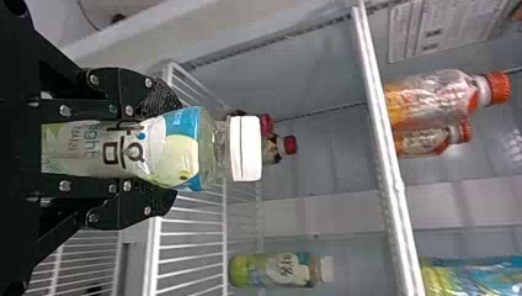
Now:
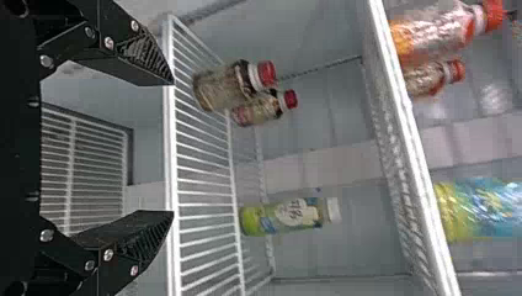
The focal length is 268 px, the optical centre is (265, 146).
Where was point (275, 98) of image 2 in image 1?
[274, 143]
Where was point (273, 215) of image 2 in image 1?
[264, 269]
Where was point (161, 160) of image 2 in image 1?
hidden
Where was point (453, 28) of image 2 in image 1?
[455, 101]
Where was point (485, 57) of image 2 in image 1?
[497, 112]
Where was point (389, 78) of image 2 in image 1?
[382, 155]
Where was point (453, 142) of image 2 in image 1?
[461, 200]
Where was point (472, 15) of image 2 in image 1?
[475, 88]
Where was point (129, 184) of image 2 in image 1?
hidden
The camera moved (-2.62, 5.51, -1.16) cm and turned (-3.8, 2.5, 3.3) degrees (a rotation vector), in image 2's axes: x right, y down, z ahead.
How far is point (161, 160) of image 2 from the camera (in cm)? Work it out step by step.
Match in image 1: hidden, so can't triangulate
Depth ≈ 80.9 cm
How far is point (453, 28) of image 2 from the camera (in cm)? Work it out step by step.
Match in image 1: (455, 101)
Lens distortion: small
Without the rotation = (455, 101) rotated by (3.8, -2.5, -3.3) degrees = (437, 74)
Disparity in y = 74 - 28 = 46 px
Pixels from centre = 74 - 146 = -72 px
Depth = (focal length * move down - pixels from centre * move ahead) / disparity = (268 * 5.51 - (-72) * (-1.16)) / 46 = (1476.68 - 83.52) / 46 = 1393.16 / 46 = 30.3 cm
